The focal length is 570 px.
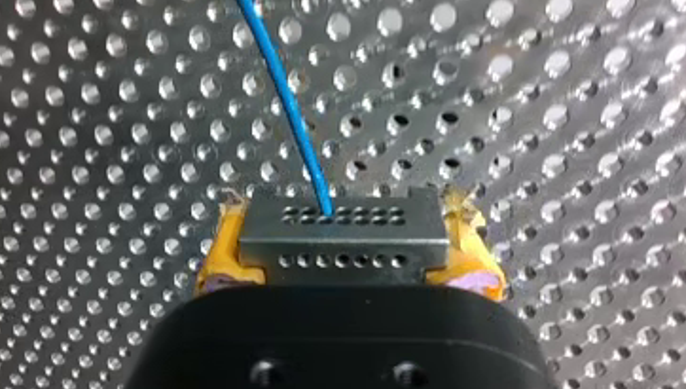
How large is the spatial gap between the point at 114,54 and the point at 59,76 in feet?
0.108

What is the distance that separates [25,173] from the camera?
291 mm

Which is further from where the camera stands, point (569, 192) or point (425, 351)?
point (569, 192)

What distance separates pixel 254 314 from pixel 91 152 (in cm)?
22.9

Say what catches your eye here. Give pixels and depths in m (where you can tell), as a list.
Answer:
- table [72,109]: 0.267 m
- connector [338,230]: 0.120 m
- blue cable [283,92]

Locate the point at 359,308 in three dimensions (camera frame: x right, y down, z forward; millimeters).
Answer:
(2, 17, 84)

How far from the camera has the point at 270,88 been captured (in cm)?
23.9

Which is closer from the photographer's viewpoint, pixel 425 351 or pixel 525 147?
pixel 425 351

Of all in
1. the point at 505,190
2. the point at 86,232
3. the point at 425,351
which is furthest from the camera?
the point at 86,232

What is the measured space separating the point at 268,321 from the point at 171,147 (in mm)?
199

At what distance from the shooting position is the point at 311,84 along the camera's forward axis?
23.4cm

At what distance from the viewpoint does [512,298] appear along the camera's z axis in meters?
0.255

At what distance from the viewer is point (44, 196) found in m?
0.296

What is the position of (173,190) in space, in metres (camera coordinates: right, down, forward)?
(-0.082, -0.002, 0.275)

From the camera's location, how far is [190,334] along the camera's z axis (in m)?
0.080

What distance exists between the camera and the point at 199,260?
0.289 m

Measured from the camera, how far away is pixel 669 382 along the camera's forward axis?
25.5 centimetres

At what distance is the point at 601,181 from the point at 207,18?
171 mm
